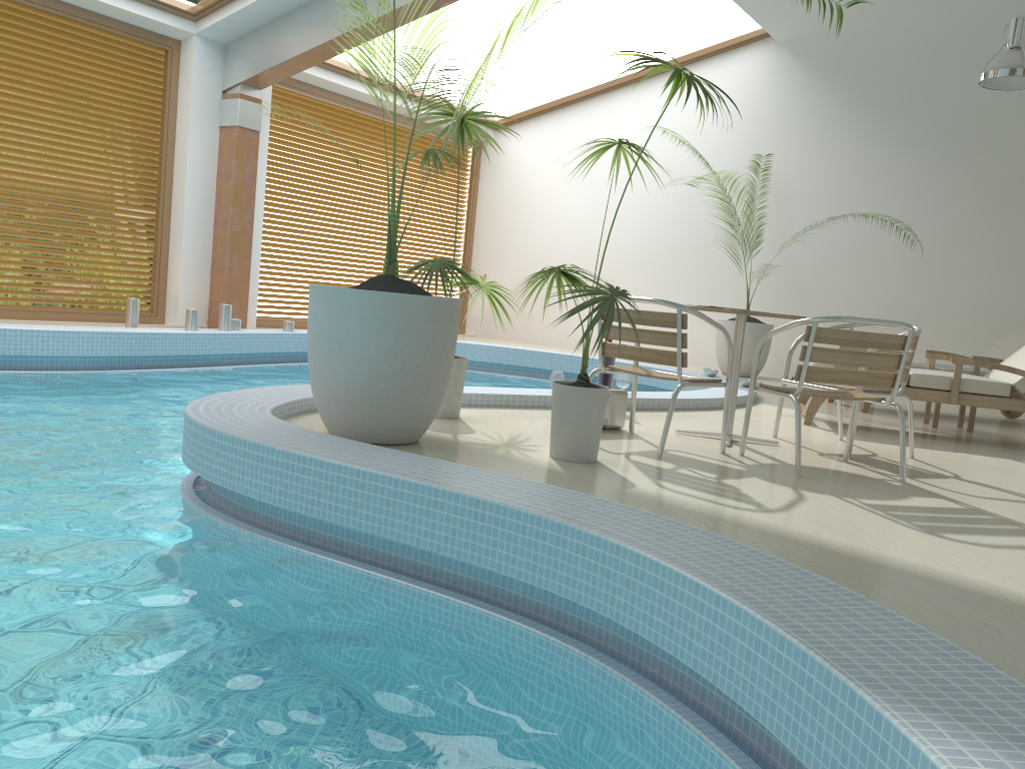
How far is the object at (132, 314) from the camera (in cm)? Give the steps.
Endpoints: (133, 297), (131, 327)
Real size ~ 28.4 cm
Apparent size = sqrt((133 - 131)**2 + (327 - 297)**2) = 30 px
Focal length ~ 890 px
Distance = focal length * real size / apparent size = 890 * 28.4 / 30 = 842.5 cm
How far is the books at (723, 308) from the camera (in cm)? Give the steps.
Endpoints: (696, 307), (750, 311)
Real size ~ 29.9 cm
Apparent size = sqrt((750 - 696)**2 + (311 - 307)**2) = 54 px
Distance = focal length * real size / apparent size = 890 * 29.9 / 54 = 492.8 cm
